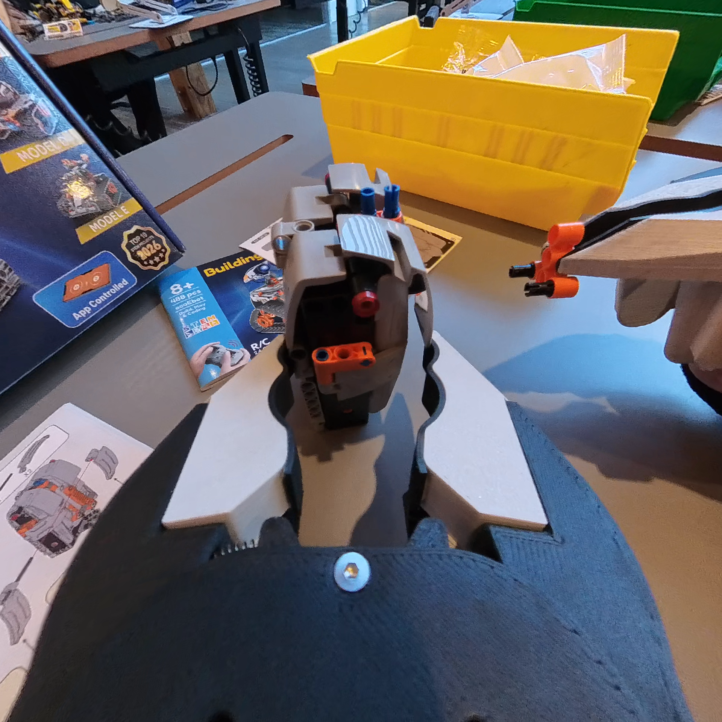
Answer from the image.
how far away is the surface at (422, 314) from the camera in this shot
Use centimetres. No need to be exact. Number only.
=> 11
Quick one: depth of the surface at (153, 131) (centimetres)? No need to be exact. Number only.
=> 176
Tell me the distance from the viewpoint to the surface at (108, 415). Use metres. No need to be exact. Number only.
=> 0.19
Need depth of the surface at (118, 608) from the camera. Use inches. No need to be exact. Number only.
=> 2
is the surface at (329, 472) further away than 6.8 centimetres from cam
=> yep
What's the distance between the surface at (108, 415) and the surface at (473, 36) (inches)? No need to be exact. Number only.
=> 20
